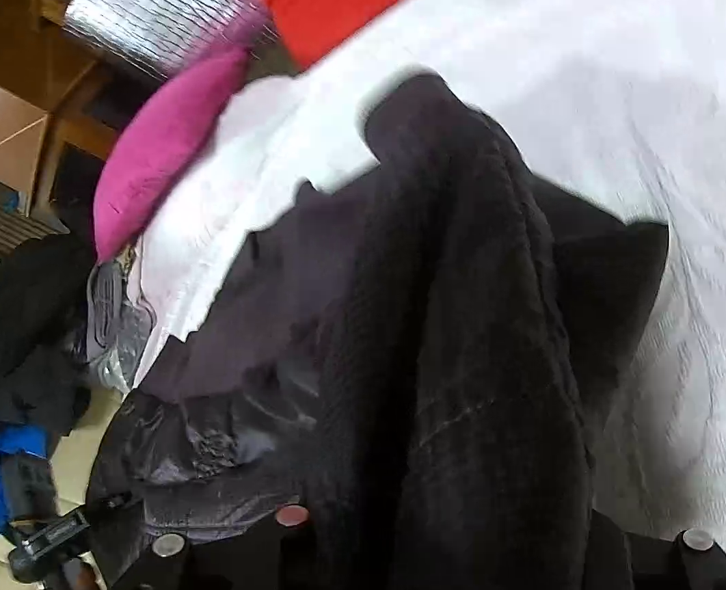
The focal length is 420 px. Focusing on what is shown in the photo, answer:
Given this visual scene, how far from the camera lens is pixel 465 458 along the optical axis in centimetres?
7.4

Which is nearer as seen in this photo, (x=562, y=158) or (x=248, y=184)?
(x=562, y=158)

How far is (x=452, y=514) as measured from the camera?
0.069m

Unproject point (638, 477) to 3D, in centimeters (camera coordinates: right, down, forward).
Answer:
(9.2, 6.2, 11.2)

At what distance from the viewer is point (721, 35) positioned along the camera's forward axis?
0.446 feet

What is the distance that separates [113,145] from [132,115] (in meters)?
0.103

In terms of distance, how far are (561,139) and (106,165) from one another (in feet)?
2.631

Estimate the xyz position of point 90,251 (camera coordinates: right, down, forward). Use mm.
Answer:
(-615, -104, 798)

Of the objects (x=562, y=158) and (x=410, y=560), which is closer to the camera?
(x=410, y=560)

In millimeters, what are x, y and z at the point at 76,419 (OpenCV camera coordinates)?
(-613, 241, 706)

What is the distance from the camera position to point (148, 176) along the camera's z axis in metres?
0.599

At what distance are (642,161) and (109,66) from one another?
119.2cm

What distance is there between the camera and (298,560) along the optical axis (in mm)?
77

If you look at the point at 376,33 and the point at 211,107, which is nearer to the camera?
the point at 376,33

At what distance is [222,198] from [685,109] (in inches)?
23.33

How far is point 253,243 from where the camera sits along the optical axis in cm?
37.9

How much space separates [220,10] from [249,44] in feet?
0.385

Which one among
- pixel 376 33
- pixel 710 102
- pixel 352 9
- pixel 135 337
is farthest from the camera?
pixel 135 337

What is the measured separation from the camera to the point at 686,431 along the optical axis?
0.351ft

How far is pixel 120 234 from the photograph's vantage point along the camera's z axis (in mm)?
713

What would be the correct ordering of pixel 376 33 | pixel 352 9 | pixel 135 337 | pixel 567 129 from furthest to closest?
pixel 135 337 > pixel 352 9 > pixel 376 33 > pixel 567 129

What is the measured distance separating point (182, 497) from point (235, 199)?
0.466 metres

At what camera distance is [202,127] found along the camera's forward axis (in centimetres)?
59.5
